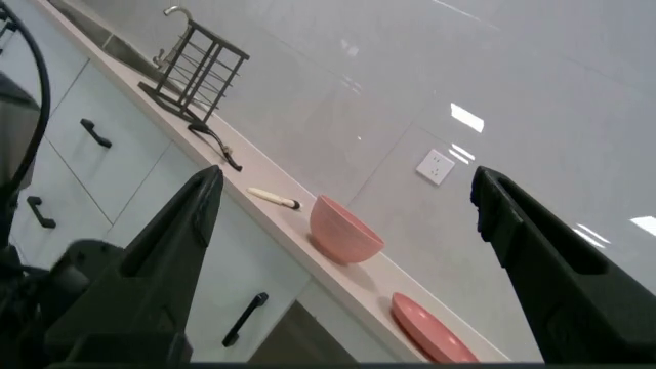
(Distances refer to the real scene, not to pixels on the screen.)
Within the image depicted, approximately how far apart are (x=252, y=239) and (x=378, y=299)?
22.6cm

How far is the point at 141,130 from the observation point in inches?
26.84

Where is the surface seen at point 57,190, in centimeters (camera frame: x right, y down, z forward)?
(-60.5, 0.7, 75.3)

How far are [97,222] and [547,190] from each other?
1120mm

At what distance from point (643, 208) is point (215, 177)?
1.127 m

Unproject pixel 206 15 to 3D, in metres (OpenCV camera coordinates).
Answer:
(-0.545, -0.784, 1.524)

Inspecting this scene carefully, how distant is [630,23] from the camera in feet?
3.027

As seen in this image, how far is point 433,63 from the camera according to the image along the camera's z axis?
43.70 inches

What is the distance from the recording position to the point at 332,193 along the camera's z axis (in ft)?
3.796

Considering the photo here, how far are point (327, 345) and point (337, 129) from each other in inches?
33.11

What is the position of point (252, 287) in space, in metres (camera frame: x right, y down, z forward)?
(-0.115, 0.159, 0.527)

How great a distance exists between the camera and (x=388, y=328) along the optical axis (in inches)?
17.18

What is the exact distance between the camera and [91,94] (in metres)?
0.771

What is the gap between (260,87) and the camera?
53.11 inches

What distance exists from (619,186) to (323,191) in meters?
0.838

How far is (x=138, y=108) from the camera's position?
2.268 ft

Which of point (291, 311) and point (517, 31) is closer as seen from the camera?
point (291, 311)

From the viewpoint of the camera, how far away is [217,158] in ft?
2.163

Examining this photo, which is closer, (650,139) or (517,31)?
(650,139)

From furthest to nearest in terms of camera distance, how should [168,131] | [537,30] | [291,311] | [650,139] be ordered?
[537,30], [650,139], [168,131], [291,311]

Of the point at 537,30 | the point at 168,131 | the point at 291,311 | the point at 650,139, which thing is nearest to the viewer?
the point at 291,311

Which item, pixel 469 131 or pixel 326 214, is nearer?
pixel 326 214

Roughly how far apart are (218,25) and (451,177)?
1.198m
